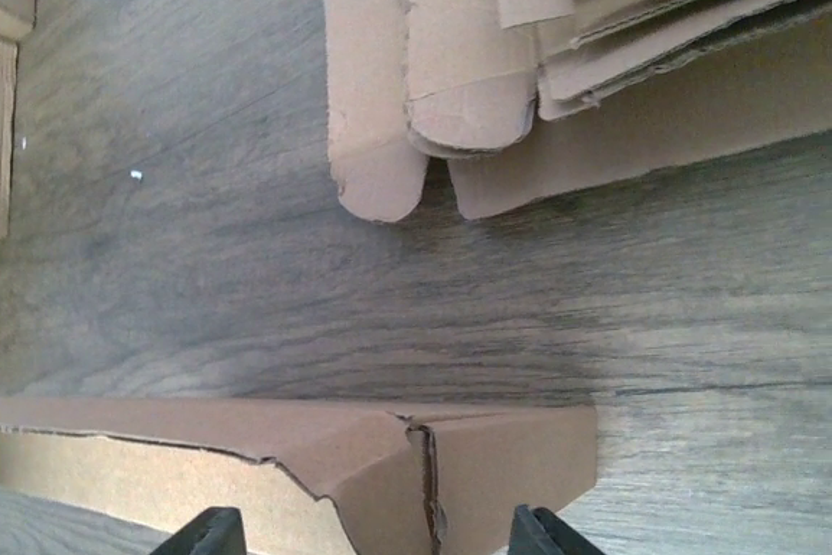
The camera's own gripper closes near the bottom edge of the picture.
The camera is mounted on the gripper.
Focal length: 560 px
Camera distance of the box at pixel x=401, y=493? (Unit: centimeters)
10.7 cm.
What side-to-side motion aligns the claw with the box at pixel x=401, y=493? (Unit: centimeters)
0.5 cm to the right.
